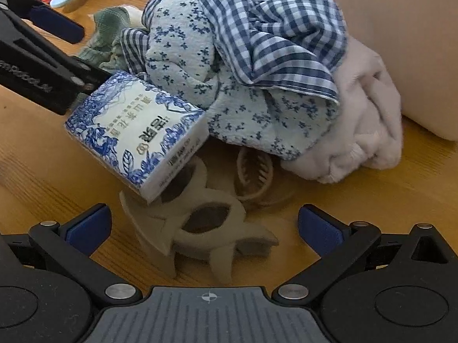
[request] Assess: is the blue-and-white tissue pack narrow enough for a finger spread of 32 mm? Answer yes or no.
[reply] no
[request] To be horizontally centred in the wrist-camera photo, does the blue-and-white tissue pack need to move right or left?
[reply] right
